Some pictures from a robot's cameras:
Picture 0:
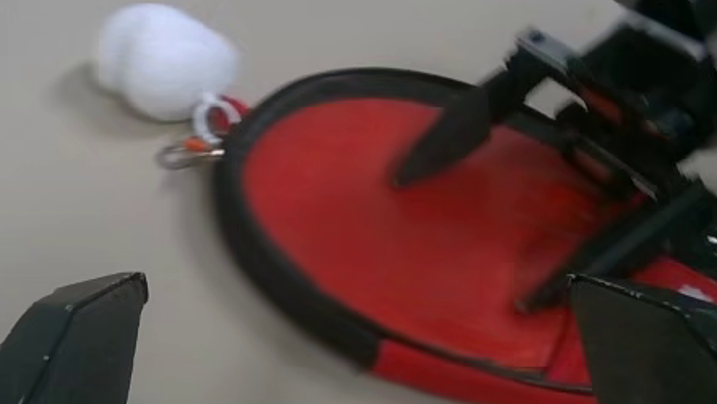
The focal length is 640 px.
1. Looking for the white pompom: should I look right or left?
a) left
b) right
a)
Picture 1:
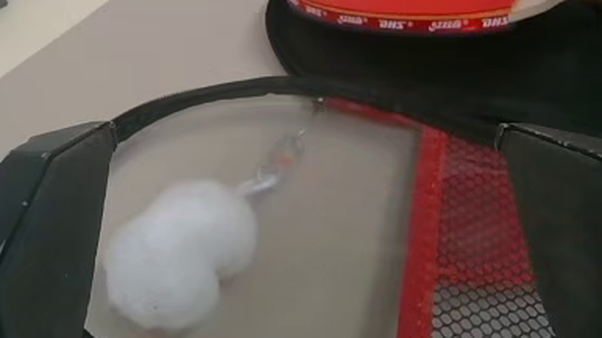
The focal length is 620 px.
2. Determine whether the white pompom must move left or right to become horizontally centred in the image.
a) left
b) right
b)
